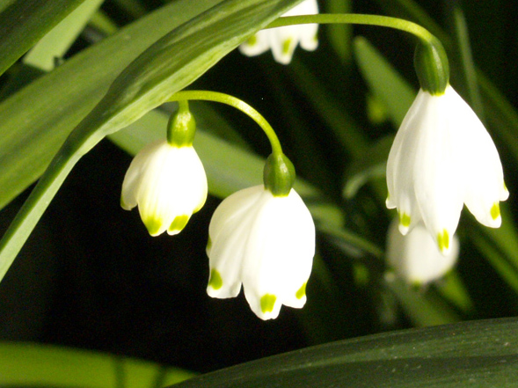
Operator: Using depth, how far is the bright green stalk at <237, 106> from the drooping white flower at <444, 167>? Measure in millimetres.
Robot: ~35 mm
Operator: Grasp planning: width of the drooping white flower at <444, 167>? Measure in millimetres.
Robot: Around 17 mm, I'd say.
